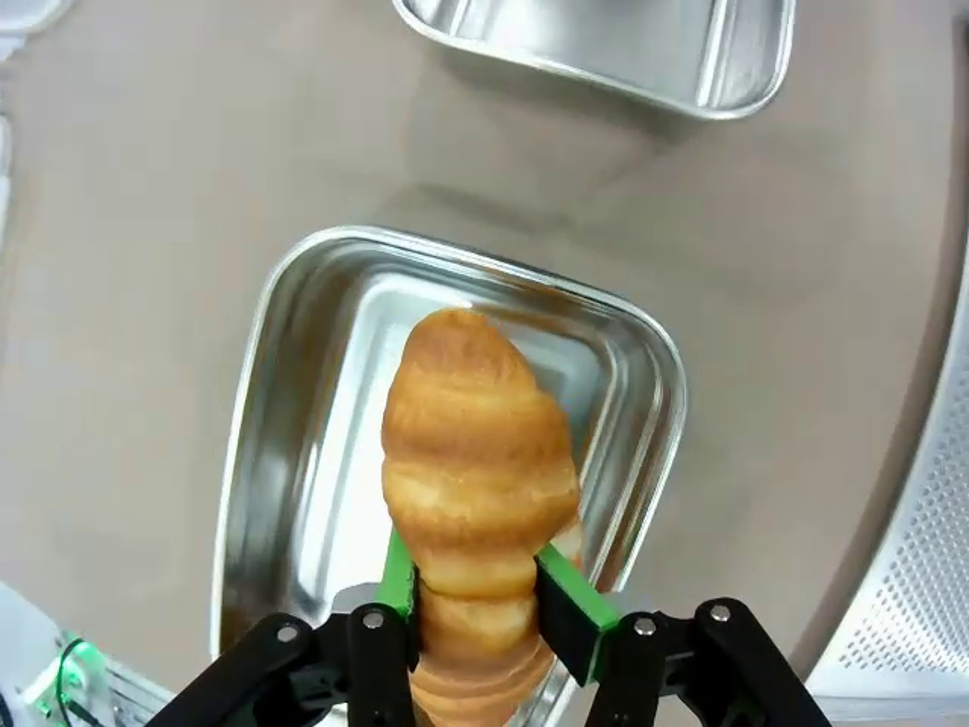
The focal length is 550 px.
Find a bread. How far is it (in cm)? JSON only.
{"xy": [479, 470], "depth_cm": 11.4}
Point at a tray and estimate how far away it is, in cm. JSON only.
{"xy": [305, 521], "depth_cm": 21.2}
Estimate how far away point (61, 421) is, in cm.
22.5
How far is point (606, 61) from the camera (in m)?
0.181
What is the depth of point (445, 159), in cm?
19.3
